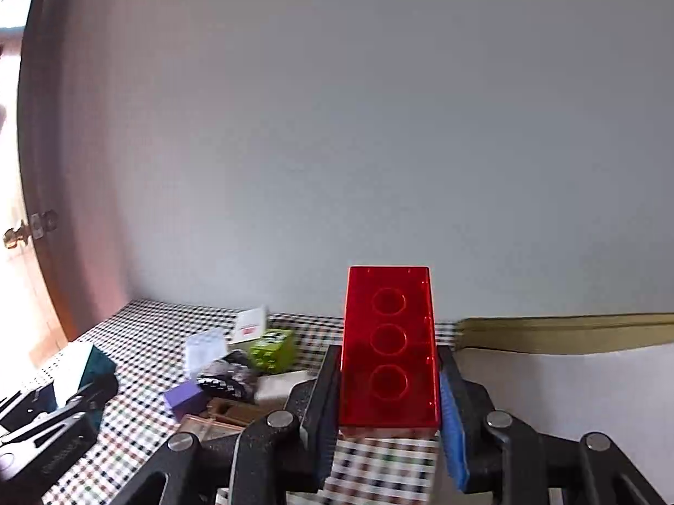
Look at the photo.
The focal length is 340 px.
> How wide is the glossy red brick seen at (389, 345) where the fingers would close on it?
~3.2 cm.
